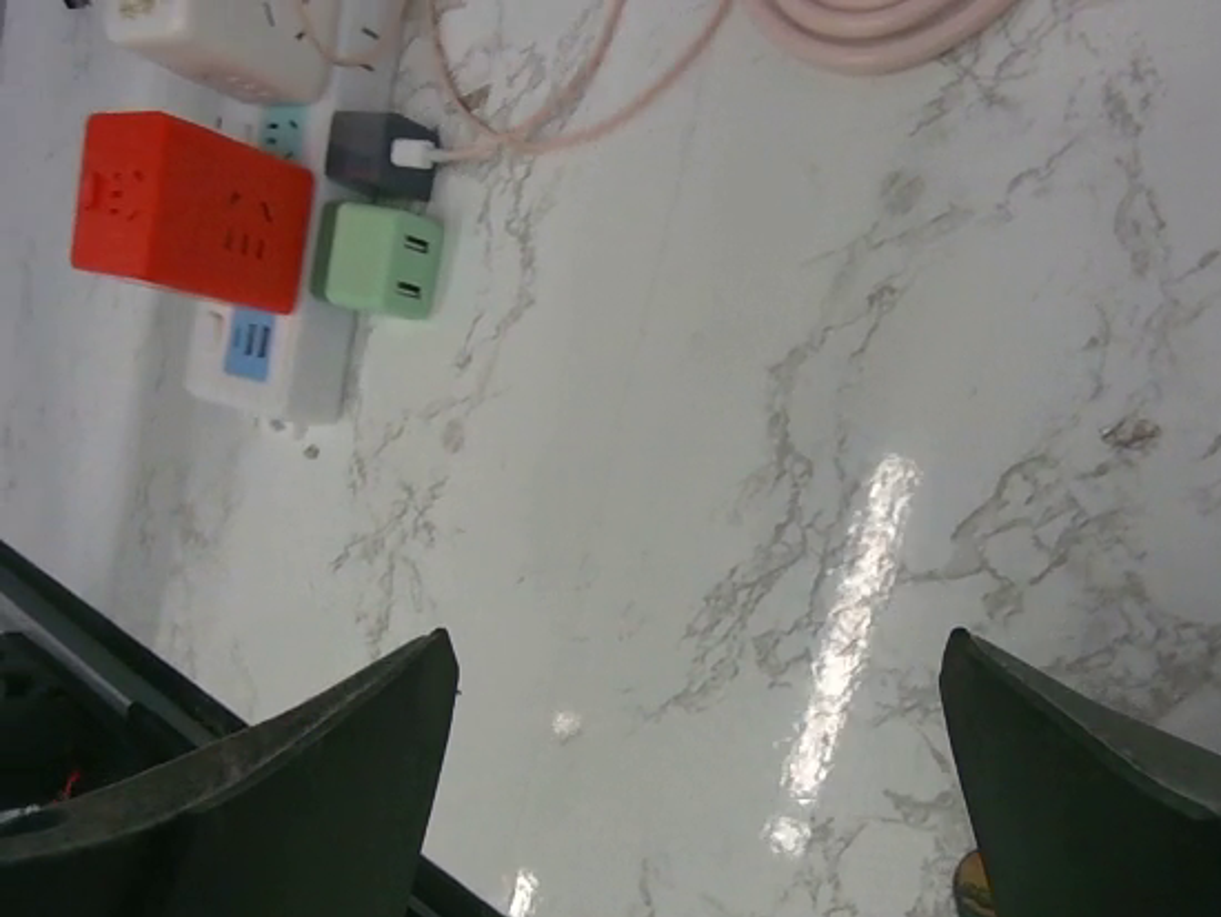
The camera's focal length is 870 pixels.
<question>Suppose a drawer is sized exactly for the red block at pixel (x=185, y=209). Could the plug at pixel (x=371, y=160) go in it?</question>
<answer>yes</answer>
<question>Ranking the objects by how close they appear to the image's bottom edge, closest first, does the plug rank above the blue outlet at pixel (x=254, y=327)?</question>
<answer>no</answer>
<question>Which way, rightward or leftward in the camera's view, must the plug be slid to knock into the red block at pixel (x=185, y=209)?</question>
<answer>leftward</answer>
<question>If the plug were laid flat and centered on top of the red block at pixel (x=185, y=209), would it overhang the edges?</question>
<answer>no</answer>
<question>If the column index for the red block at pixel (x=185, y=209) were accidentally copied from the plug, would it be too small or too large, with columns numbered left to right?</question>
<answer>too large</answer>
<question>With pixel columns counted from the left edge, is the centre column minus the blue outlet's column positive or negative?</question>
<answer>positive</answer>
